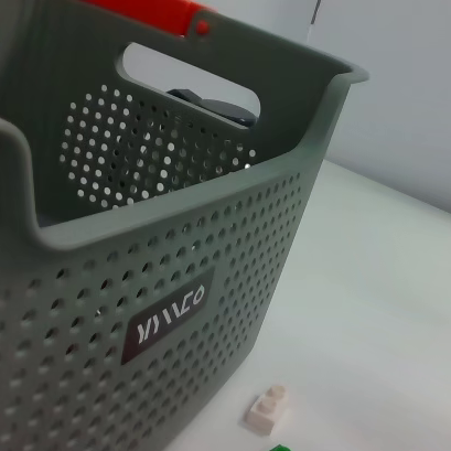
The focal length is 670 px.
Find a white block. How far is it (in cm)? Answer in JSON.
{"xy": [267, 410], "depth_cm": 37.3}
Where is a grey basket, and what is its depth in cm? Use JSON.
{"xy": [34, 386], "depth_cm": 20.4}
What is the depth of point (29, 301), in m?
0.185
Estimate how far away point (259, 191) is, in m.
0.292
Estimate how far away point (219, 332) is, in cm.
32.5
